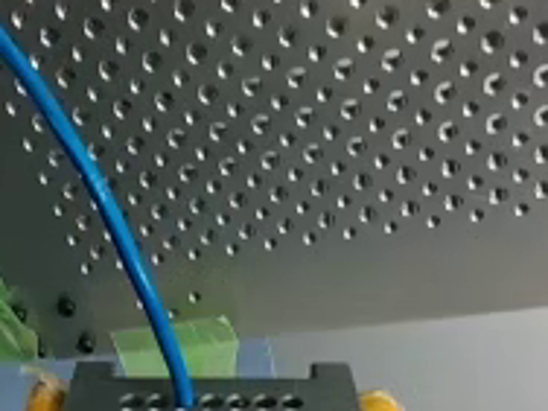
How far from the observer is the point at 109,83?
0.39 meters

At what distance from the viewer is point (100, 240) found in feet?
1.47

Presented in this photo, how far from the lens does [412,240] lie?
0.44 meters

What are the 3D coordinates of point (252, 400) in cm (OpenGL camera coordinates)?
(-0.3, -2.9, -12.9)

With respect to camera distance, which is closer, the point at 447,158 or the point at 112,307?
the point at 447,158

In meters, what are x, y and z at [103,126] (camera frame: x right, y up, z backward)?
(-0.079, 0.037, -0.409)

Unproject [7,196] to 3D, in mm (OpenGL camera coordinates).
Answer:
(-134, 5, -434)

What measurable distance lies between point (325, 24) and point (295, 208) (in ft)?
0.32

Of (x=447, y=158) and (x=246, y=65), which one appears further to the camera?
(x=447, y=158)

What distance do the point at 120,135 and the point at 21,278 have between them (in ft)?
0.37

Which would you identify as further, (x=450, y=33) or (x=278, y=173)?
(x=278, y=173)

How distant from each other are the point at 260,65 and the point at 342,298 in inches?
5.68

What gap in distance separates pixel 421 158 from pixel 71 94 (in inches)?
6.38

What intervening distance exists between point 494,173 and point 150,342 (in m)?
0.21

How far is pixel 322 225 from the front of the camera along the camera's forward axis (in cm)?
43.9

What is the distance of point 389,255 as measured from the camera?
0.45m

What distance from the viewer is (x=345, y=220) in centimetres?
43.6

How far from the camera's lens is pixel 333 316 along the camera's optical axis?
477 millimetres

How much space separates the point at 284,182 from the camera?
1.387 ft

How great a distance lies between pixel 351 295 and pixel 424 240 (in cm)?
5.1

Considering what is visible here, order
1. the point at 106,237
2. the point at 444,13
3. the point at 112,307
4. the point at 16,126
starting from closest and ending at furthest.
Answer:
1. the point at 444,13
2. the point at 16,126
3. the point at 106,237
4. the point at 112,307

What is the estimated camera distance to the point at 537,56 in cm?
38.1

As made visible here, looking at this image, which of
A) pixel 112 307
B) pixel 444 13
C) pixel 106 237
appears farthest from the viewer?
pixel 112 307
